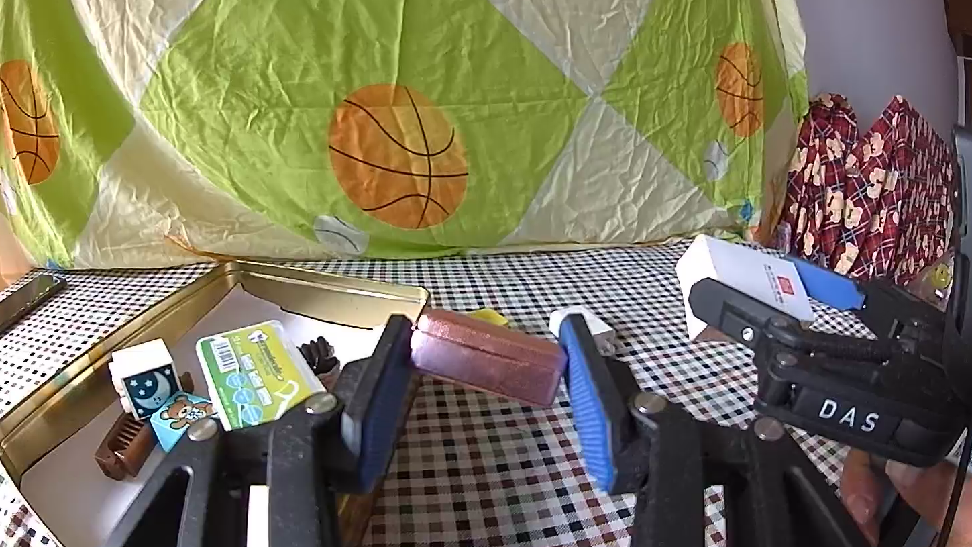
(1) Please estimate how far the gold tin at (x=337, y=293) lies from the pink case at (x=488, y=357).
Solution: Around 248 millimeters, point to point.
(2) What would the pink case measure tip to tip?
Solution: 41 millimeters, roughly.
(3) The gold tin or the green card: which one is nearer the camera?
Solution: That's the green card.
